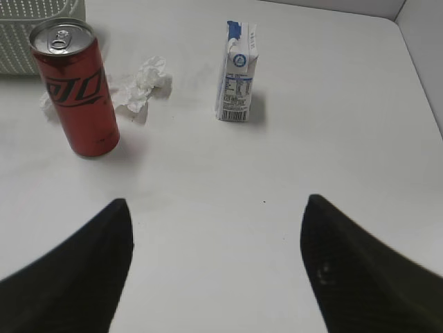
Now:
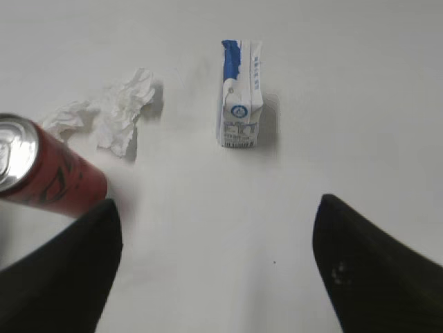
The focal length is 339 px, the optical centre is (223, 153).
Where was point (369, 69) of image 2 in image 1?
[336, 82]
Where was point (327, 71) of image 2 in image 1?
[303, 81]
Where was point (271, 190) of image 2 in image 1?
[261, 151]
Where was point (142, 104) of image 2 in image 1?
[157, 79]
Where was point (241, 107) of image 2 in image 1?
[242, 56]
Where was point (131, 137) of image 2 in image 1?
[144, 104]
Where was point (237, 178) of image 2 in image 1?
[232, 141]
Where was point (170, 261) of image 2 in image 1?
[170, 196]
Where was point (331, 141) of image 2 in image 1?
[310, 123]
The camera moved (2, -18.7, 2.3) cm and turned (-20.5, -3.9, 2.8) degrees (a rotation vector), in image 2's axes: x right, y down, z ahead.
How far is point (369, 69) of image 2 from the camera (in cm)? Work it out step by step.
Match in image 1: (336, 82)
Lens distortion: small
Without the rotation = (336, 82) rotated by (20.5, 3.9, -2.8) degrees = (376, -74)
Shift in y = -74 − 69 = -143 px
Pixels from centre = -74 − 153 = -227 px
Depth = (focal length × move down − pixels from centre × move ahead) / shift = (339 × (-18.7) − (-227) × 2.3) / (-143) = (-6339.3 − (-522.1)) / (-143) = -5817.2 / (-143) = 40.7 cm
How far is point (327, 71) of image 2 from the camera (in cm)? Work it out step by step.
Match in image 1: (303, 81)
Lens distortion: small
Without the rotation = (303, 81) rotated by (20.5, 3.9, -2.8) degrees = (336, -72)
Shift in y = -72 − 71 = -143 px
Pixels from centre = -72 − 153 = -225 px
Depth = (focal length × move down − pixels from centre × move ahead) / shift = (339 × (-18.7) − (-225) × 2.3) / (-143) = (-6339.3 − (-517.5)) / (-143) = -5821.8 / (-143) = 40.7 cm
